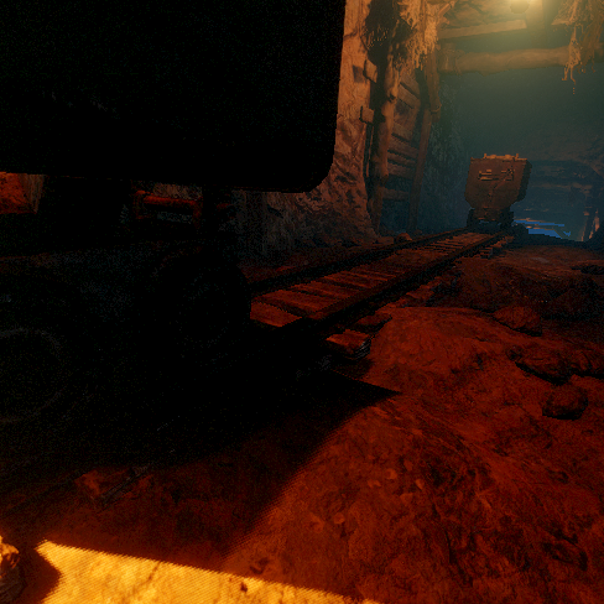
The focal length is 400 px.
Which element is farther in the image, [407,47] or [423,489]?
[407,47]

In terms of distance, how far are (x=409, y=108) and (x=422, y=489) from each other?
10096mm

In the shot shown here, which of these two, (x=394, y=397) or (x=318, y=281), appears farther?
(x=318, y=281)

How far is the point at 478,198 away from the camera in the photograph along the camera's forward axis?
26.5ft

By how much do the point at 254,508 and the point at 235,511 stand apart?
0.15 feet

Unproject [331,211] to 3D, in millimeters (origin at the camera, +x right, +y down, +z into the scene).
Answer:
(577, -1721, 7690)

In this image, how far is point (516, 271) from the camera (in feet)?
13.8

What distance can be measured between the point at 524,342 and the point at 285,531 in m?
1.86

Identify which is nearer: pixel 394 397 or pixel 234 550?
pixel 234 550

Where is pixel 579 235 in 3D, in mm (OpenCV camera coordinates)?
(12285, -2873, 17348)

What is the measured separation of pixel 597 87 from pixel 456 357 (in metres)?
14.0

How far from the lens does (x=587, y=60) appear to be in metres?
7.22

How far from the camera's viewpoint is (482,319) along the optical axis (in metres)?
2.45

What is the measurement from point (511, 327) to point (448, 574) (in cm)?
185

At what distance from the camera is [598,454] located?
1441mm

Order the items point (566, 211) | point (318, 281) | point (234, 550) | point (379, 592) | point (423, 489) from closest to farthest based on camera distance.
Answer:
point (379, 592), point (234, 550), point (423, 489), point (318, 281), point (566, 211)

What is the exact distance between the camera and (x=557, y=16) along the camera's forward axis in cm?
757

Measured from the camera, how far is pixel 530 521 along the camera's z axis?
1.06 metres

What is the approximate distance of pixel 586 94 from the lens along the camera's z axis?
38.9 feet

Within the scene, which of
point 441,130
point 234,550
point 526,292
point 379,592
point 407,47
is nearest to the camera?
point 379,592

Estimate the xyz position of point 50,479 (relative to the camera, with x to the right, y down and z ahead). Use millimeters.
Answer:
(-577, 410, 903)

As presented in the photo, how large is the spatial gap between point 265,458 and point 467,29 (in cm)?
1018

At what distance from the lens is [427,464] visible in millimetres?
1153
